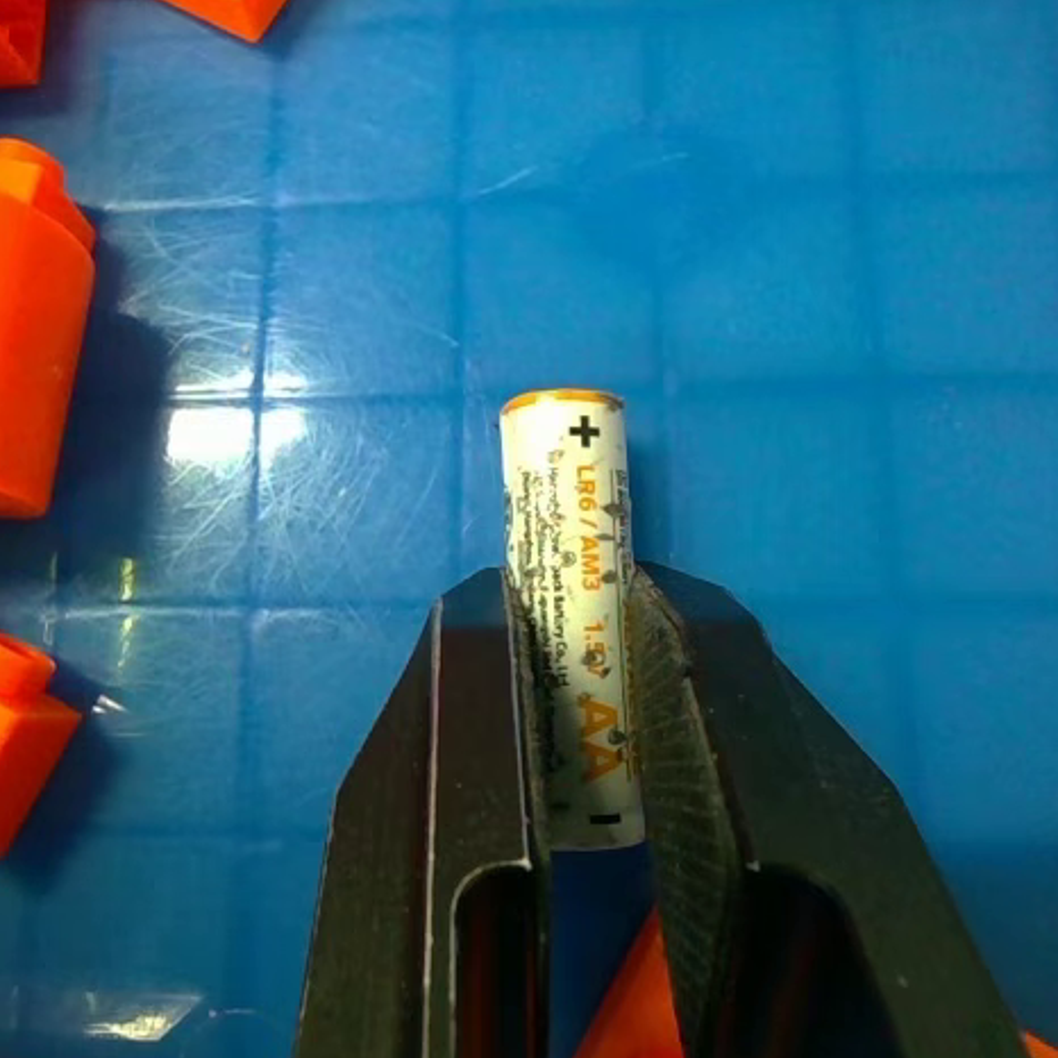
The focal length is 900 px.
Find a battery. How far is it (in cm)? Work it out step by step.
Position in the image: (564, 437)
Edge pixels: (561, 392), (584, 848)
Size in pixels = sqrt((584 - 561)^2 + (848 - 392)^2) = 457 px
True size ≈ 4.7 cm
Distance = focal length * true size / size in pixels = 900 * 4.7 / 457 = 9.3 cm
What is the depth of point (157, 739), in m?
0.105
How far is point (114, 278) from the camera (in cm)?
11.8
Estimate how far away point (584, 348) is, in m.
0.113
